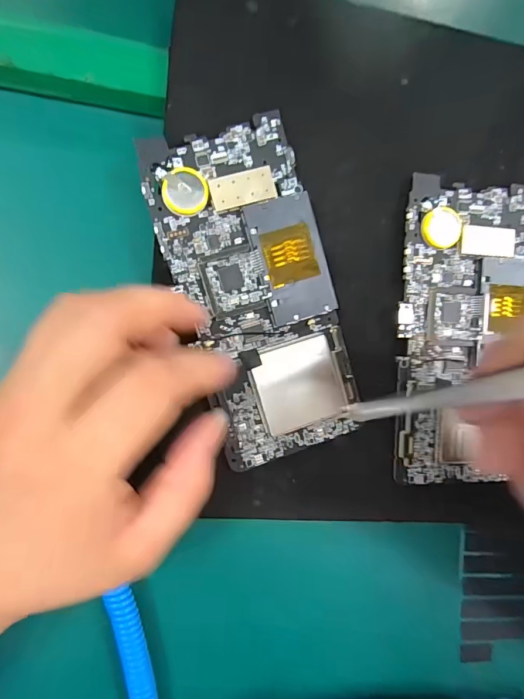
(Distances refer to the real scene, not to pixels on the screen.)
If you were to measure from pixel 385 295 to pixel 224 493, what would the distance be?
128 mm

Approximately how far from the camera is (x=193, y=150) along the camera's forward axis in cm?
19.1

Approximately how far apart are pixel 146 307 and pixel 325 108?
0.474ft

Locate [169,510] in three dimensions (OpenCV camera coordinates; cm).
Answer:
(-3.5, 6.0, 14.9)

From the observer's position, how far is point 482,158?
0.227m

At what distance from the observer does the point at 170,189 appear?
0.187m

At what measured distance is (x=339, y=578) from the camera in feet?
0.760

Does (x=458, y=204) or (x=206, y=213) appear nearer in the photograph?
(x=206, y=213)

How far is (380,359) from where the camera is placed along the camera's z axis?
0.215 metres

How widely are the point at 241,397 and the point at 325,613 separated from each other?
0.446 feet

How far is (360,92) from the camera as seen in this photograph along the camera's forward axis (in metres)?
0.212

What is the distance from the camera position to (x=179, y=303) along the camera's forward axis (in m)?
0.152

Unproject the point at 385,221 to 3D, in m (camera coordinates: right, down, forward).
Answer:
(0.064, -0.066, 0.219)

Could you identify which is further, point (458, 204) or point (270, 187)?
point (458, 204)

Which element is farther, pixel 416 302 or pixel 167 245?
pixel 416 302

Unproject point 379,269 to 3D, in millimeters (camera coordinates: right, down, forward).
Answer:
(60, -40, 215)

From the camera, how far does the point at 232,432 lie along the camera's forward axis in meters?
0.195

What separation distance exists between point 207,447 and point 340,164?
0.155 m

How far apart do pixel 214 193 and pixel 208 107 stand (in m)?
0.046

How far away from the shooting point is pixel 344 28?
0.204 meters

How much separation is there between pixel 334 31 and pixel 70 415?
21.0 cm
